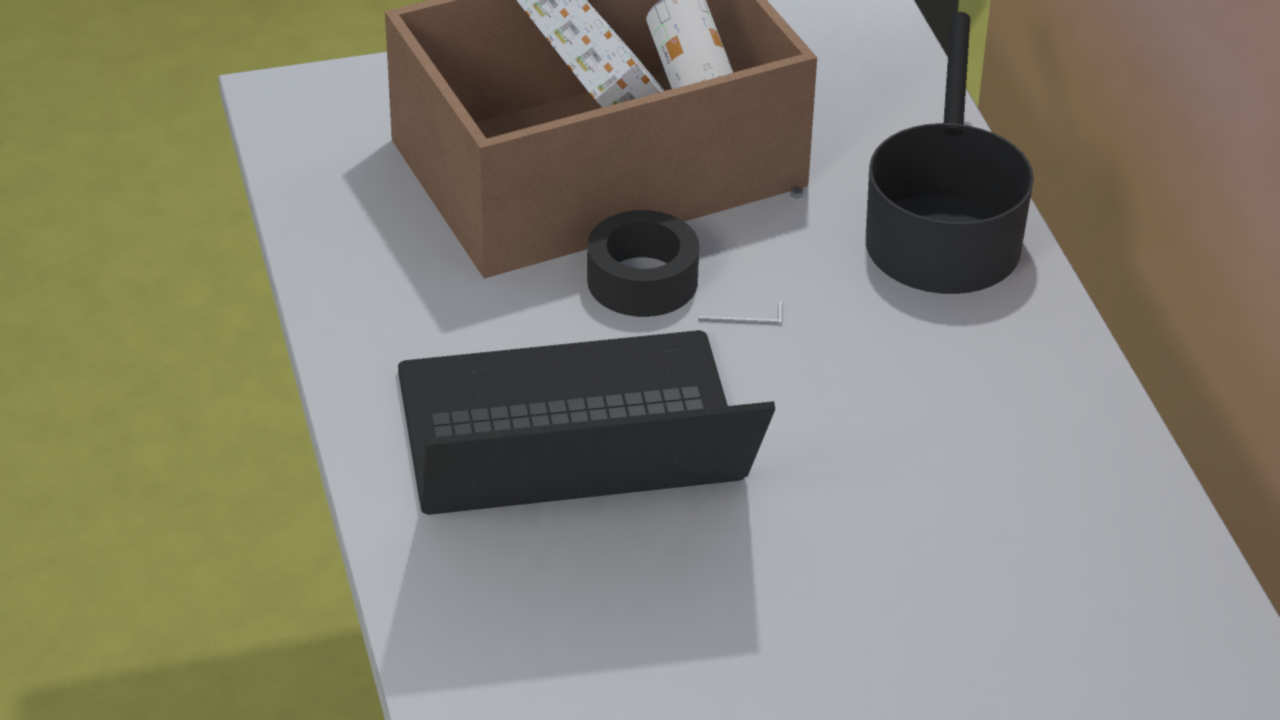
> The pot at 948,191 closer than 4 feet to the lens? Answer yes or no.
No.
> Q: distance between the can at 687,41 and the pot at 948,191?
My estimate is 1.1 feet.
> In this image, which is closer: the can at 687,41 or the laptop at 581,446?
The laptop is closer.
> please estimate depth for the spot at 857,576
About 8.6 feet.
> Checking: how far is the spot at 17,188 from the laptop at 581,446?
Just about 6.6 feet.
> How far from the camera would you say the spot at 1018,686 is?
About 8.3 feet from the camera.
